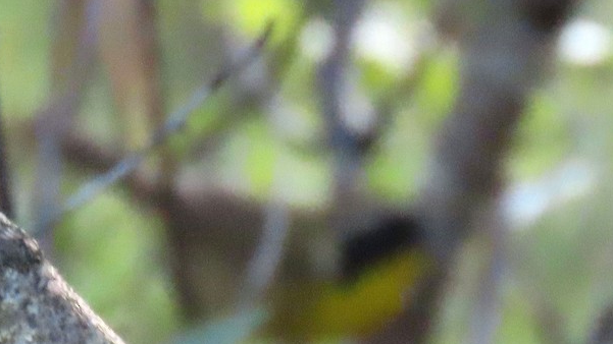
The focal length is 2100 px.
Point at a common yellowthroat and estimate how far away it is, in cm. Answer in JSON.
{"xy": [298, 265], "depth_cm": 73.8}
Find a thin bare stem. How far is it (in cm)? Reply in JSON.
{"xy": [159, 134], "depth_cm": 43.2}
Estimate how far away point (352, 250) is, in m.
0.70
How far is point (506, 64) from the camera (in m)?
0.61
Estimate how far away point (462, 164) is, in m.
0.64
